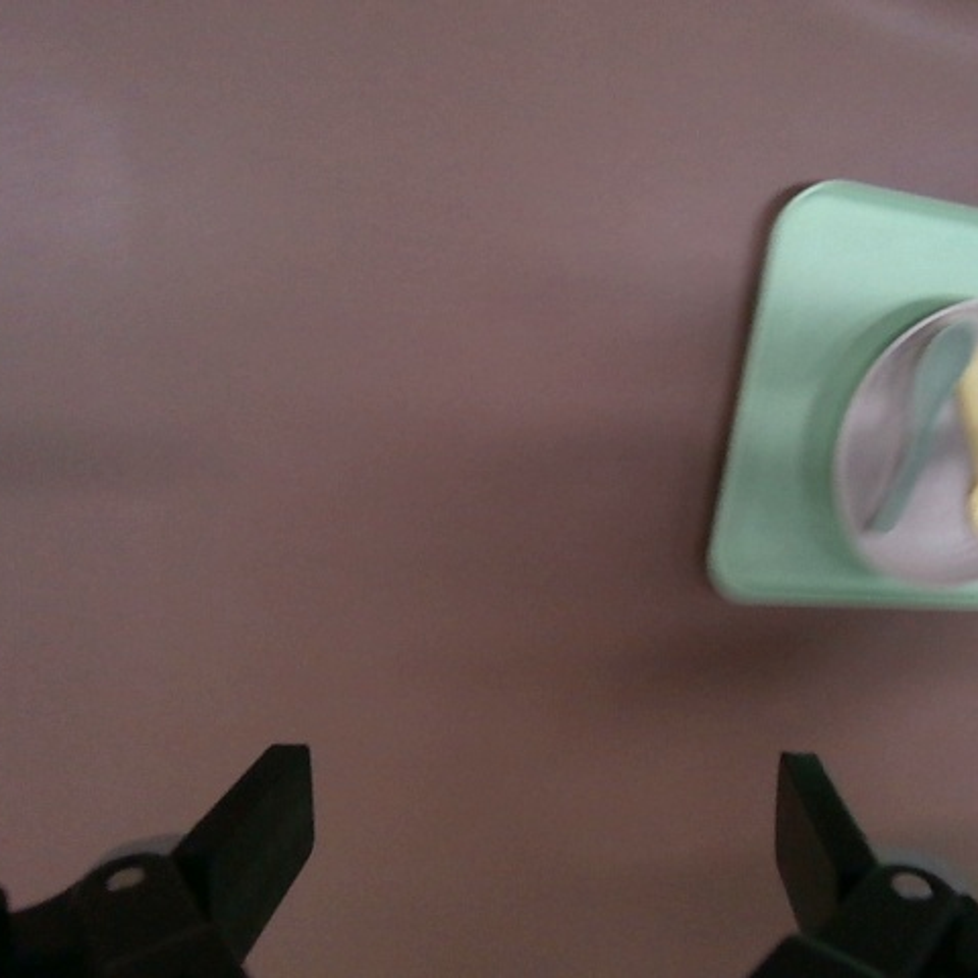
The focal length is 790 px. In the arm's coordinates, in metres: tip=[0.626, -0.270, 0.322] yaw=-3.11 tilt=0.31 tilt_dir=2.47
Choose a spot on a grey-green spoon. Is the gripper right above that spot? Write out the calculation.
Grey-green spoon: pixel (940, 367)
Going straight down, the gripper lands at: (449, 460)
Error right in the image ≈ 0.310 m
Error up in the image ≈ 0.040 m
Image right, in the arm's axes = (cos(yaw), sin(yaw)) = (cos(-3.11), sin(-3.11)) = (-1.000, -0.032)
Image up, in the arm's axes = (-sin(yaw), cos(yaw)) = (0.032, -1.000)
Move = error right * image right + error up * image up = 0.310 * (-1.000, -0.032) + 0.040 * (0.032, -1.000) = (-0.309, -0.050) m
New position = tip + move = (0.626, -0.270) + (-0.309, -0.050) = (0.317, -0.320) m
Distance to move = sqrt((-0.309)^2 + (-0.050)^2) = 0.313 m
Lined up (within 0.02 m)? 0.313 >= 0.02, so no
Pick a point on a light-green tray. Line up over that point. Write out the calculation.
Light-green tray: pixel (866, 259)
Going straight down, the gripper lands at: (449, 460)
Error right in the image ≈ 0.261 m
Error up in the image ≈ 0.107 m
Image right, in the arm's axes = (cos(yaw), sin(yaw)) = (cos(-3.11), sin(-3.11)) = (-1.000, -0.032)
Image up, in the arm's axes = (-sin(yaw), cos(yaw)) = (0.032, -1.000)
Move = error right * image right + error up * image up = 0.261 * (-1.000, -0.032) + 0.107 * (0.032, -1.000) = (-0.258, -0.115) m
New position = tip + move = (0.626, -0.270) + (-0.258, -0.115) = (0.368, -0.385) m
Distance to move = sqrt((-0.258)^2 + (-0.115)^2) = 0.282 m
Lined up before moving (within 0.02 m)? 0.282 >= 0.02, so no
